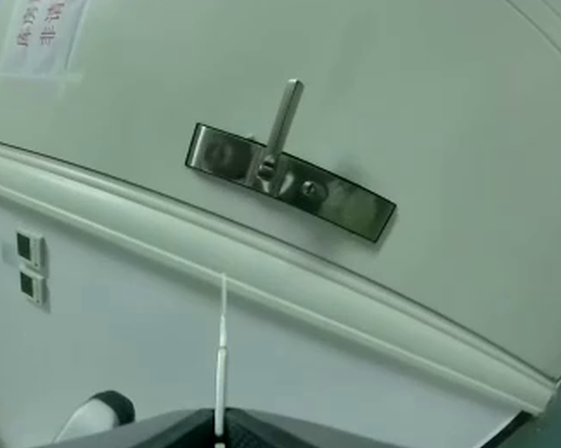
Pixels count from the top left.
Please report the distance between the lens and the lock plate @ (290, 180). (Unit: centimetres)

39.8 cm.

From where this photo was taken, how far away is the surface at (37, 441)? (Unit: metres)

0.603 m.

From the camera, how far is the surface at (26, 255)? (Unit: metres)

0.427 m.

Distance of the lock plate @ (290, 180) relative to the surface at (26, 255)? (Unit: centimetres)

60.2 cm.

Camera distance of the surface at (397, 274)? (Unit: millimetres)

443 mm.

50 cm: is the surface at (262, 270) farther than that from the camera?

No.

